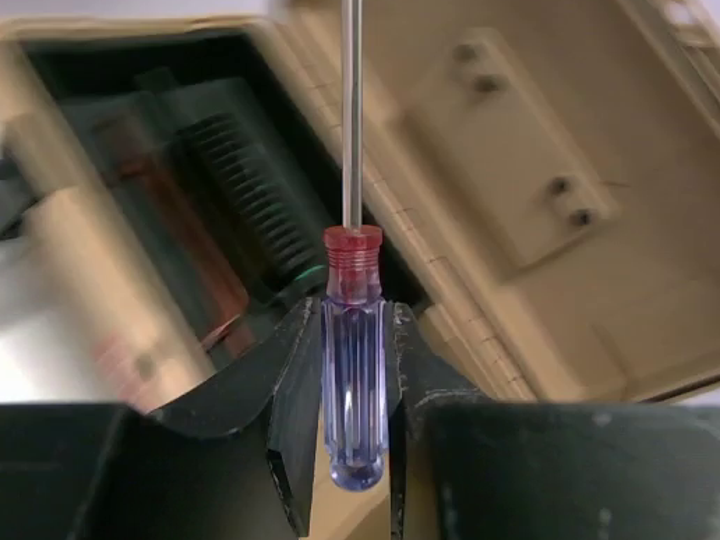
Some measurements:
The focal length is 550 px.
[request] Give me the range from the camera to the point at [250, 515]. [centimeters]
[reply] 6.1 cm
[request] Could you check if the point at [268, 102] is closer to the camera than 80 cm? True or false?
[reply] True
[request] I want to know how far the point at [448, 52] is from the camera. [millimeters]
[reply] 401 mm
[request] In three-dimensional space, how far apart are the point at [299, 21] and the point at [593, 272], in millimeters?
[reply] 323 mm
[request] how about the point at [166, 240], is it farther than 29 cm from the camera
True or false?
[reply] True
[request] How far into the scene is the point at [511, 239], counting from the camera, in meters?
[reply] 0.427 m
